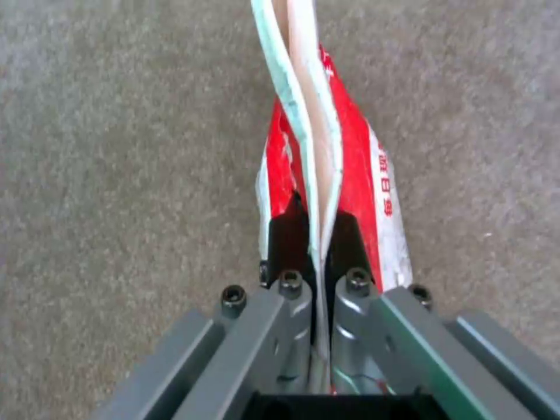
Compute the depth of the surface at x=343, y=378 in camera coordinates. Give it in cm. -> 9.9
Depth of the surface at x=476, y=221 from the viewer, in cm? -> 15.6
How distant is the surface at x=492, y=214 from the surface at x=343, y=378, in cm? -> 12.0
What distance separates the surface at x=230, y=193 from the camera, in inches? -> 6.4
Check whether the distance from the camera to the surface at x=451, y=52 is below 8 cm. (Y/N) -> N
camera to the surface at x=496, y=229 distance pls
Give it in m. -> 0.155
